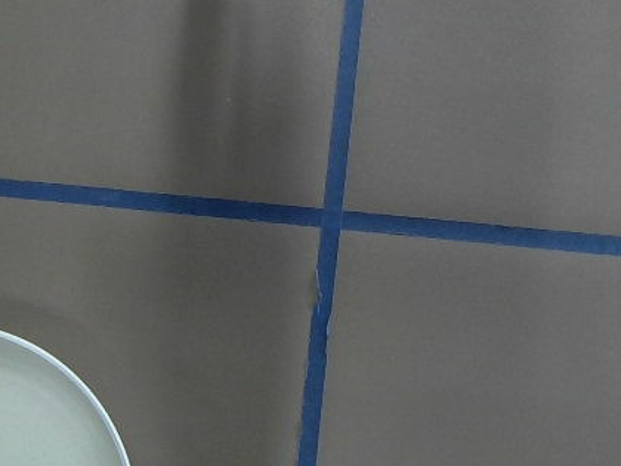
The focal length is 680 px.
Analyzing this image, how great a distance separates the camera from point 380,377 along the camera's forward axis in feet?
1.16

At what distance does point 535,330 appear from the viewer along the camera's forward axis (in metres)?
0.35

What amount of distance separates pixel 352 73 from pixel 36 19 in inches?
7.05

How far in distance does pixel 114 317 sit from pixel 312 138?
14.3 centimetres

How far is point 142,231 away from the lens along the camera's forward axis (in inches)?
14.37

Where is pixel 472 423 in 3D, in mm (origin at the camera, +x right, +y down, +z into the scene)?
(82, 97, 352)

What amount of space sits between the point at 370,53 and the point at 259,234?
11.3 centimetres

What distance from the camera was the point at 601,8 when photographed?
362 mm

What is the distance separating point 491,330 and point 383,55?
154 millimetres

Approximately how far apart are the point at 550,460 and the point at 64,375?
250mm

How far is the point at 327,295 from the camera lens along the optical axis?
35.9 cm

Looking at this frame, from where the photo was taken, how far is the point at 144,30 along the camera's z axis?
1.219ft

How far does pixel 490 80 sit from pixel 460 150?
0.131 ft

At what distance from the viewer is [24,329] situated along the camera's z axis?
0.37m

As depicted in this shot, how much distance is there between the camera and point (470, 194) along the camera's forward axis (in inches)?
14.12

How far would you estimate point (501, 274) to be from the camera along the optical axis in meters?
0.36

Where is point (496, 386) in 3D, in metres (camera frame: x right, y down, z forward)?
(0.094, 0.078, 0.352)

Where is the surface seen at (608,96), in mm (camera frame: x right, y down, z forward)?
(154, -70, 359)

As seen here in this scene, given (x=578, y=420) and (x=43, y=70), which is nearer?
(x=578, y=420)
